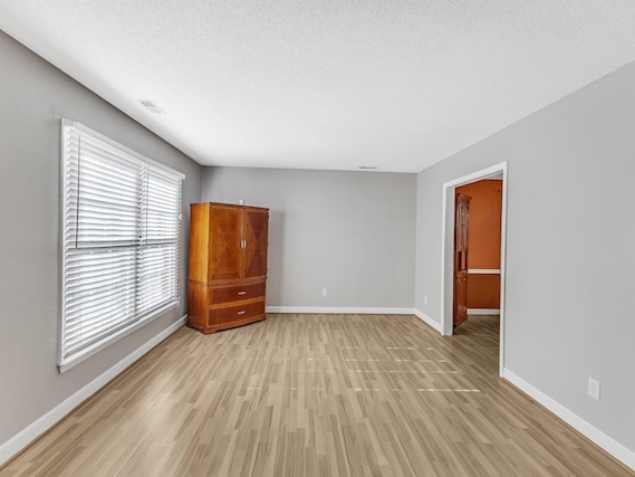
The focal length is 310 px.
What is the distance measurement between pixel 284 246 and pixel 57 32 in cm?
387

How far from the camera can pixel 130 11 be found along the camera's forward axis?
153cm

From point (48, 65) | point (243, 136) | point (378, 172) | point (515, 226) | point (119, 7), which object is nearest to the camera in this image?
point (119, 7)

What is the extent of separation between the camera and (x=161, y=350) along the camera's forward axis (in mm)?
3494

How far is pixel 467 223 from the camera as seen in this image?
4.87 metres

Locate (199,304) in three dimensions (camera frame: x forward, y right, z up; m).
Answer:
(4.21, -1.63, -0.90)

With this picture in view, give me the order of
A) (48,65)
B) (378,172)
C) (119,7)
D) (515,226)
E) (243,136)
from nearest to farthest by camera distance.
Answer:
(119,7) < (48,65) < (515,226) < (243,136) < (378,172)

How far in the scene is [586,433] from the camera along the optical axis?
214 cm

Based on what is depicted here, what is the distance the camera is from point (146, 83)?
7.47ft

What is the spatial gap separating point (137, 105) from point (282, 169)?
2730mm

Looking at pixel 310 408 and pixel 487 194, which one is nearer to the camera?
pixel 310 408

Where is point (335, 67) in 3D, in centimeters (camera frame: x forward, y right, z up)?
(201, 12, 112)

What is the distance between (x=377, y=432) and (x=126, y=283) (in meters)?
2.58

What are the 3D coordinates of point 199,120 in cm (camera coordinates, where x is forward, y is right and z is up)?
(300, -116, 116)

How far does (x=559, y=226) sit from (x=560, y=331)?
818mm

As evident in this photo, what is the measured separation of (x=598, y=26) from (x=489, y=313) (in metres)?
4.83

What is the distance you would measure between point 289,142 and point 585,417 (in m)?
3.60

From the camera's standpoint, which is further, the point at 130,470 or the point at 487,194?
the point at 487,194

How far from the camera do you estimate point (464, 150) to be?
12.7 ft

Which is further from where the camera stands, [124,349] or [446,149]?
[446,149]

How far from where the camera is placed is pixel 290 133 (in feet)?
11.1

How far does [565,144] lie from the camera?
241cm

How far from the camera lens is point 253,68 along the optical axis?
6.68 feet
